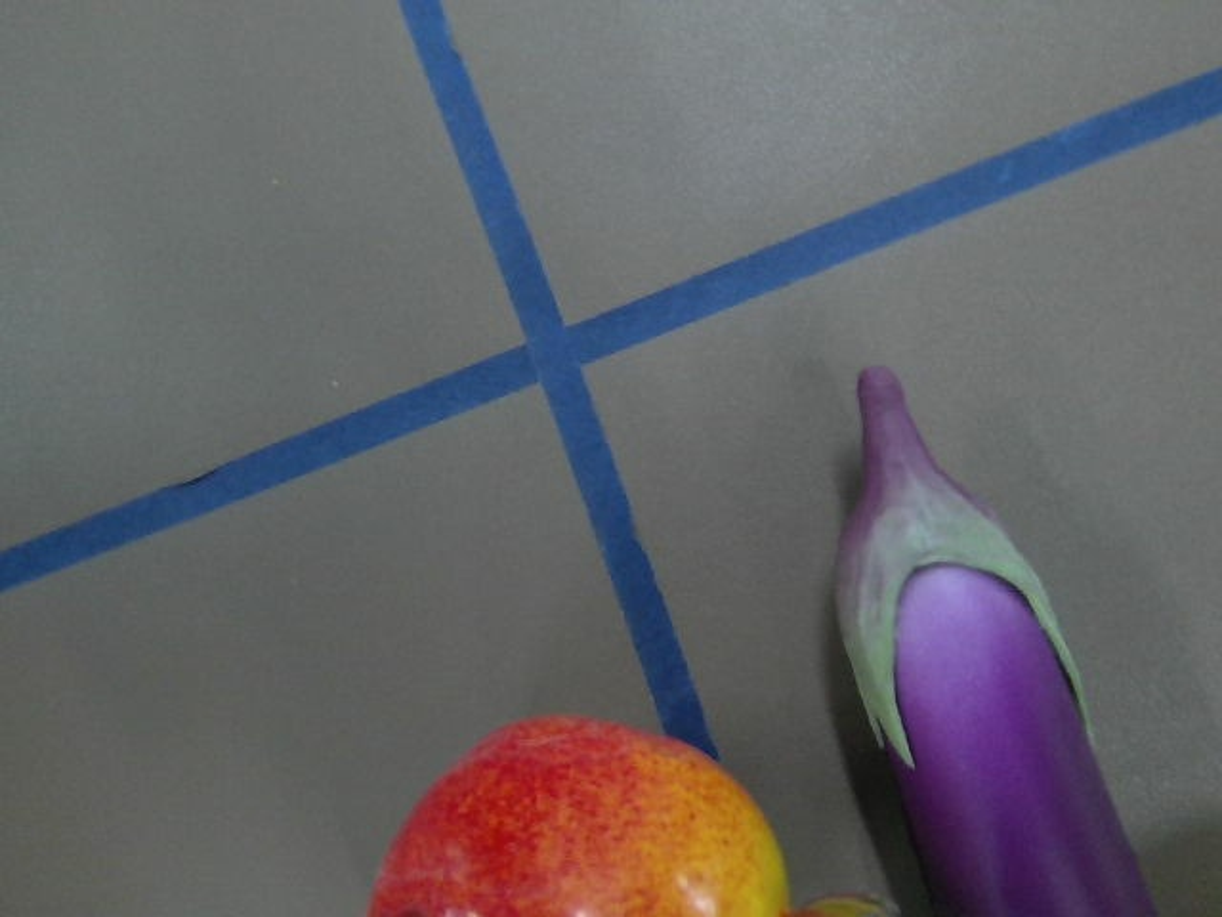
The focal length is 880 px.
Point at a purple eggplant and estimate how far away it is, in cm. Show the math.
Location: (1005, 747)
Edge pixels: (862, 698), (1057, 624)
Apparent size = sqrt((1057 - 862)^2 + (698 - 624)^2) = 209 px
Actual size ≈ 3.9 cm
Distance = focal length * actual size / apparent size = 880 * 3.9 / 209 = 16.4 cm
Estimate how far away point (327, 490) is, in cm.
21.4
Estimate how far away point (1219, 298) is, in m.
0.19
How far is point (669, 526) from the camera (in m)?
0.20
